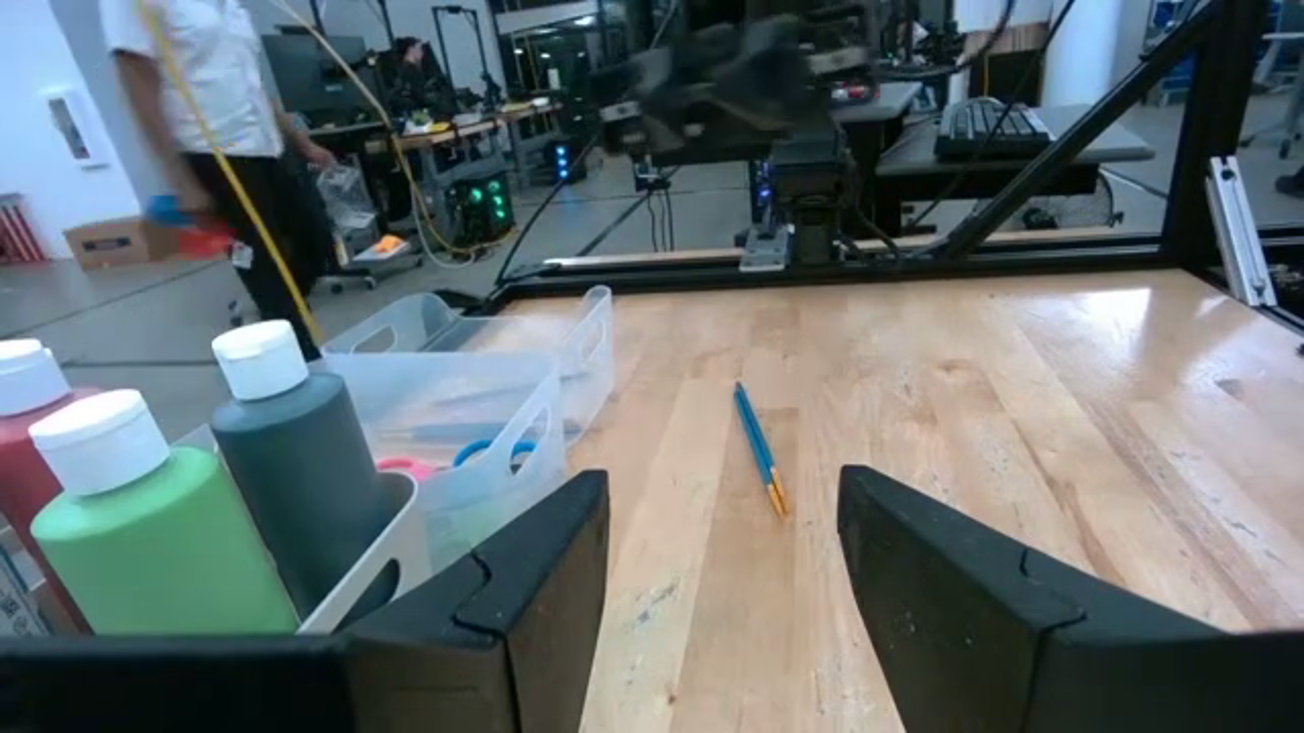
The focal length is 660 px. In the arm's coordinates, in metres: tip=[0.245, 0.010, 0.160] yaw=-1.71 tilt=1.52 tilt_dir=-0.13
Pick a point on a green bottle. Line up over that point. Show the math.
Green bottle: pixel (147, 536)
Where the gripper would land: below the picture
Offset right in the picture ≈ -0.165 m
Offset up in the picture ≈ 0.064 m
Picture right, in the arm's axes = (cos(yaw), sin(yaw)) = (cos(-1.71), sin(-1.71)) = (-0.139, -0.990)
Picture up, in the arm's axes = (-sin(yaw), cos(yaw)) = (0.990, -0.139)
Move = offset right · picture right + offset up · picture up = -0.165 · (-0.139, -0.990) + 0.064 · (0.990, -0.139) = (0.086, 0.154) m
Goal = tip + move = (0.245, 0.010) + (0.086, 0.154) = (0.331, 0.164) m
Length of the move = √(0.086² + 0.154²) = 0.176 m
Already lined up (within 0.02 m)? 0.176 ≥ 0.02, so no
